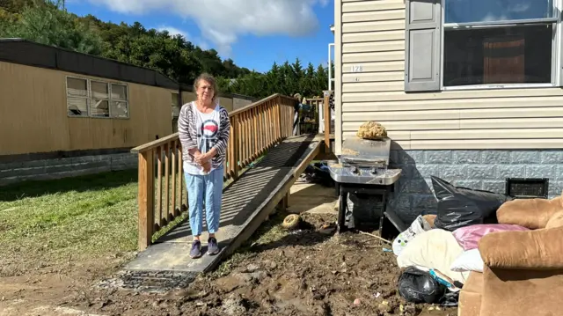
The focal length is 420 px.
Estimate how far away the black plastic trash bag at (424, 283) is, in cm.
291.6
